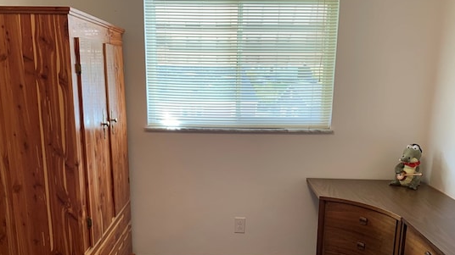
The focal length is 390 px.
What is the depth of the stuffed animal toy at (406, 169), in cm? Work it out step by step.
Edge pixels: (414, 143), (404, 187)
Actual size ≈ 29.3 cm
Size in pixels = √((414 − 404)² + (187 − 143)²) = 45 px
Distance from the camera = focal length × actual size / size in pixels = 390 × 29.3 / 45 = 253.9 cm
